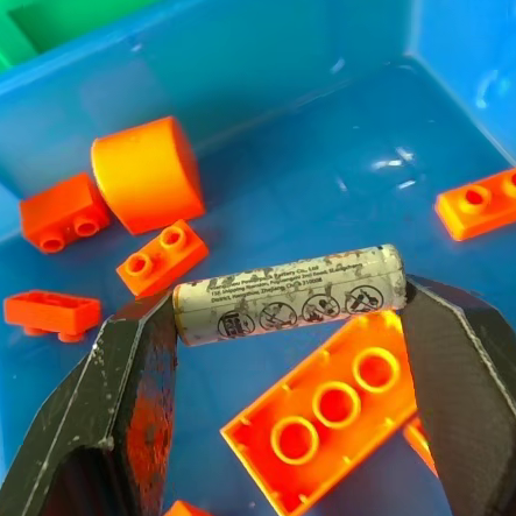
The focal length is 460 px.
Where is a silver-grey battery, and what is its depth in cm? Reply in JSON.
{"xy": [289, 296], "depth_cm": 9.5}
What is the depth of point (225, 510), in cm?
13.1
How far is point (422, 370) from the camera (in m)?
0.09
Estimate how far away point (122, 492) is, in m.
0.06
